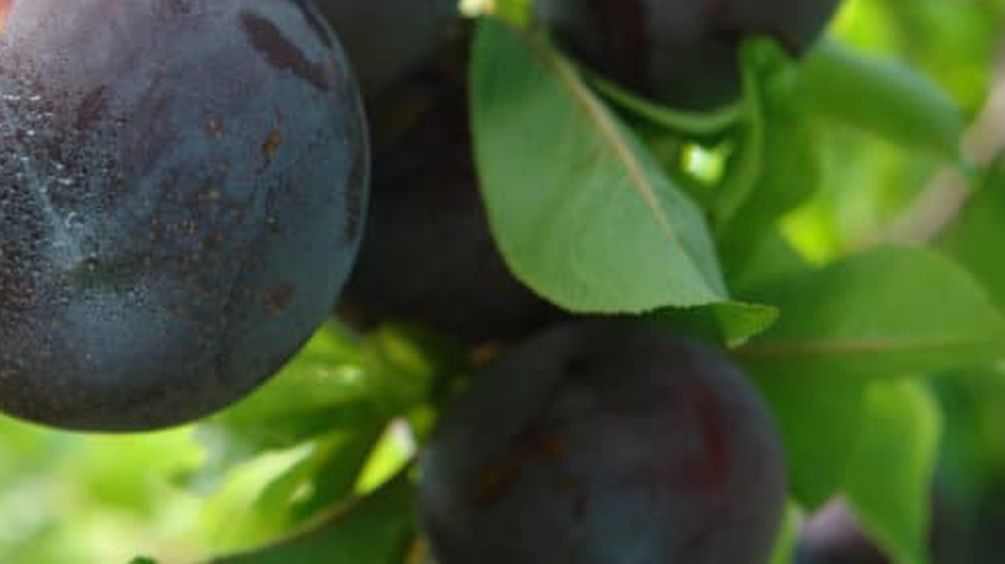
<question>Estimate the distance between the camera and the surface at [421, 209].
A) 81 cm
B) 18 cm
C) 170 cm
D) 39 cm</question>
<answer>D) 39 cm</answer>
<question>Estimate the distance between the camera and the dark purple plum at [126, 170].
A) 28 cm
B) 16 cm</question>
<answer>A) 28 cm</answer>
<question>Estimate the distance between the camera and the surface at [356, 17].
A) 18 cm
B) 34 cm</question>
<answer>B) 34 cm</answer>
